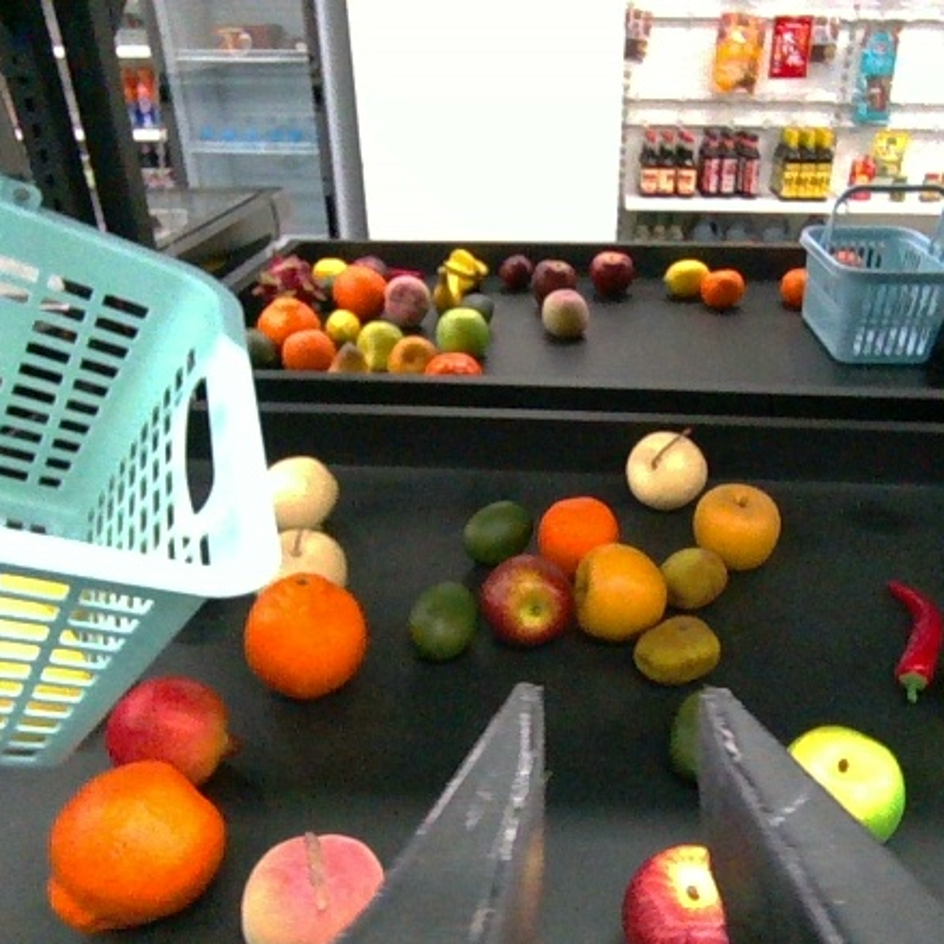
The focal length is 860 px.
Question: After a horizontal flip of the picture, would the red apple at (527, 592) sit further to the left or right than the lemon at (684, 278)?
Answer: right

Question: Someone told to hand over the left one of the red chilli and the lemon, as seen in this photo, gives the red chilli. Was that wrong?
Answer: yes

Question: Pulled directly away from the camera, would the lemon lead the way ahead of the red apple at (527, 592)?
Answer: yes

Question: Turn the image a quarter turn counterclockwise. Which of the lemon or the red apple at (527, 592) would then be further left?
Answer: the lemon

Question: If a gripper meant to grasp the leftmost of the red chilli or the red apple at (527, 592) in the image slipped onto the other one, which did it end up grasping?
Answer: the red chilli

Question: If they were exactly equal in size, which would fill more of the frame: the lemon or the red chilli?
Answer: the red chilli

